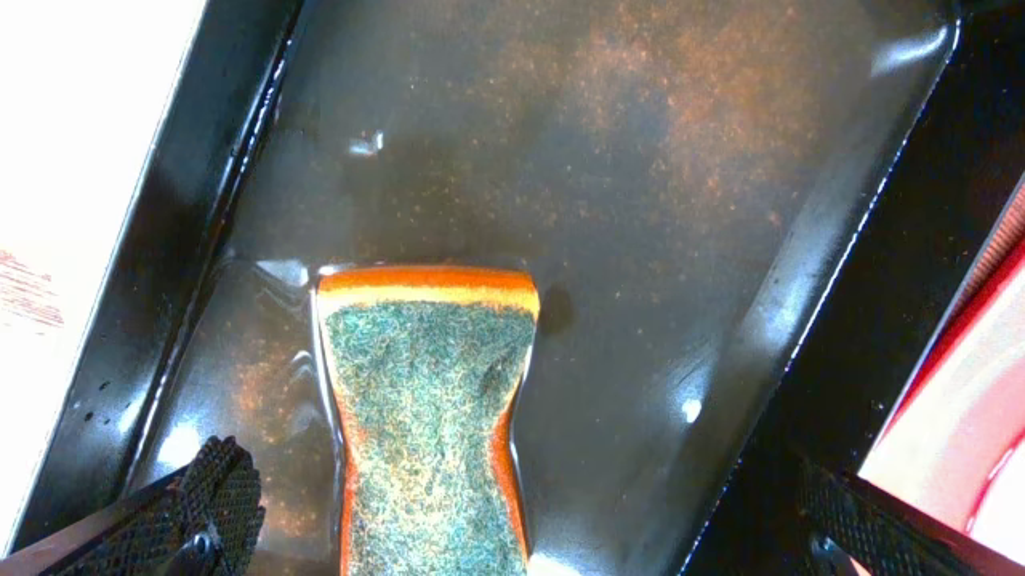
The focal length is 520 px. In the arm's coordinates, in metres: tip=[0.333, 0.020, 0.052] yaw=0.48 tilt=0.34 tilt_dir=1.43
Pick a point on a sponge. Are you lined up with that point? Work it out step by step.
Sponge: pixel (425, 418)
Going straight down, the gripper lands at: (481, 399)
Error right in the image ≈ -0.014 m
Error up in the image ≈ -0.005 m
Image right, in the arm's axes = (cos(yaw), sin(yaw)) = (cos(0.48), sin(0.48)) = (0.887, 0.462)
Image up, in the arm's axes = (-sin(yaw), cos(yaw)) = (-0.462, 0.887)
Move = error right × image right + error up × image up = -0.014 × (0.887, 0.462) + (-0.005) × (-0.462, 0.887) = (-0.010, -0.011) m
Target = tip + move = (0.333, 0.020) + (-0.010, -0.011) = (0.323, 0.009) m
Length of the move = √((-0.010)² + (-0.011)²) = 0.015 m
Lined up (within 0.02 m)? 0.015 < 0.02, so yes
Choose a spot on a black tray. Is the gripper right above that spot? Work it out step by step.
Black tray: pixel (769, 240)
Going straight down, the gripper lands at: (481, 399)
Error right in the image ≈ 0.095 m
Error up in the image ≈ 0.036 m
Image right, in the arm's axes = (cos(yaw), sin(yaw)) = (cos(0.48), sin(0.48)) = (0.887, 0.462)
Image up, in the arm's axes = (-sin(yaw), cos(yaw)) = (-0.462, 0.887)
Move = error right × image right + error up × image up = 0.095 × (0.887, 0.462) + 0.036 × (-0.462, 0.887) = (0.068, 0.076) m
Target = tip + move = (0.333, 0.020) + (0.068, 0.076) = (0.401, 0.096) m
Length of the move = √(0.068² + 0.076²) = 0.102 m
Lined up (within 0.02 m)? 0.102 ≥ 0.02, so no
